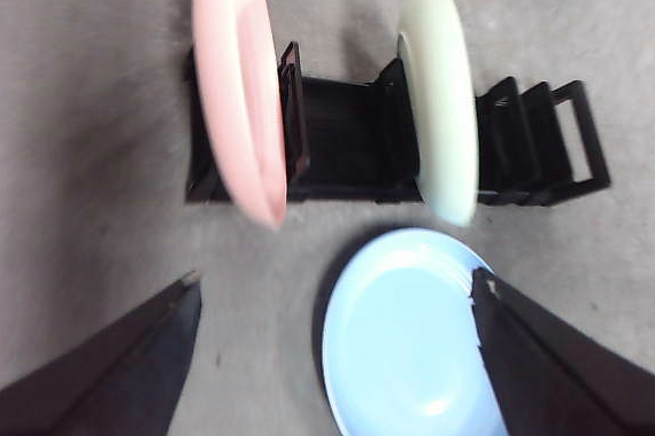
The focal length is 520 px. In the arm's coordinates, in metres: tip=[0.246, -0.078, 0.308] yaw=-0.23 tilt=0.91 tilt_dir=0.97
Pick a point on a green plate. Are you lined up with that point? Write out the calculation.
Green plate: pixel (444, 96)
Spot straight below the gripper: (160, 378)
Error right in the picture ~ 0.127 m
Error up in the picture ~ 0.156 m
Picture right, in the arm's axes = (cos(yaw), sin(yaw)) = (cos(-0.23), sin(-0.23)) = (0.974, -0.228)
Picture up, in the arm's axes = (-sin(yaw), cos(yaw)) = (0.228, 0.974)
Move = error right * picture right + error up * picture up = 0.127 * (0.974, -0.228) + 0.156 * (0.228, 0.974) = (0.159, 0.123) m
Goal = tip + move = (0.246, -0.078) + (0.159, 0.123) = (0.405, 0.045) m
Distance to move = sqrt(0.159**2 + 0.123**2) = 0.201 m
Lined up (within 0.02 m)? 0.201 >= 0.02, so no
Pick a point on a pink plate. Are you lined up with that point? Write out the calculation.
Pink plate: pixel (243, 131)
Spot straight below the gripper: (160, 378)
Error right in the picture ~ 0.002 m
Error up in the picture ~ 0.106 m
Picture right, in the arm's axes = (cos(yaw), sin(yaw)) = (cos(-0.23), sin(-0.23)) = (0.974, -0.228)
Picture up, in the arm's axes = (-sin(yaw), cos(yaw)) = (0.228, 0.974)
Move = error right * picture right + error up * picture up = 0.002 * (0.974, -0.228) + 0.106 * (0.228, 0.974) = (0.026, 0.103) m
Goal = tip + move = (0.246, -0.078) + (0.026, 0.103) = (0.272, 0.025) m
Distance to move = sqrt(0.026**2 + 0.103**2) = 0.106 m
Lined up (within 0.02 m)? 0.106 >= 0.02, so no
